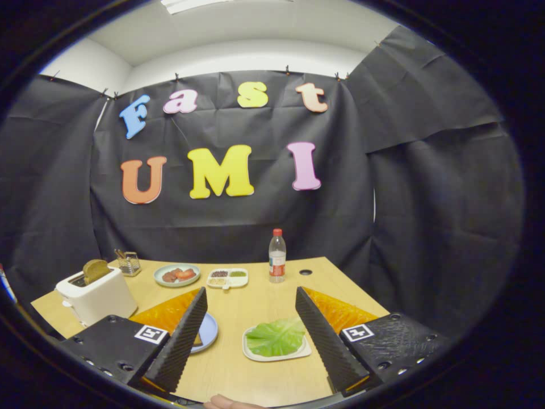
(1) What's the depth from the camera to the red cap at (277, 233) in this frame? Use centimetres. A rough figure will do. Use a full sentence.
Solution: The depth of the red cap at (277, 233) is 63 cm.
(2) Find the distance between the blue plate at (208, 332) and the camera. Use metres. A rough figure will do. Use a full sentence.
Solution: Seen from the camera, the blue plate at (208, 332) lies at a depth of 0.31 m.
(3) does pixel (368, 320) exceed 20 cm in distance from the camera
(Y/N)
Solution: N
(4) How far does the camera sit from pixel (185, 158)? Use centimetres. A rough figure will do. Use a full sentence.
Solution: The z-distance from the camera to pixel (185, 158) is 91 cm.
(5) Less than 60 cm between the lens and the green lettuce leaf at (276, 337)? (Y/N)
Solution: Y
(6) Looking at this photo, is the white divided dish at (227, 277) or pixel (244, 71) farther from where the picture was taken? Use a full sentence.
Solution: Of the white divided dish at (227, 277) and pixel (244, 71), the one with the larger depth is pixel (244, 71).
